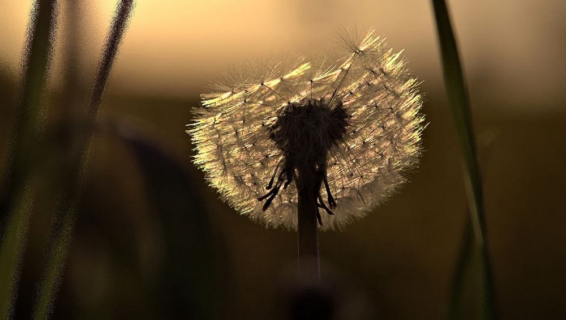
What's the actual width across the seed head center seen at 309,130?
13 mm
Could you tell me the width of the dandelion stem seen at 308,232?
3 mm
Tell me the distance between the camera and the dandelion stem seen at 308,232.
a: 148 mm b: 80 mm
a
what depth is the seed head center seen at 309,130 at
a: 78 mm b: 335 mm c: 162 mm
c
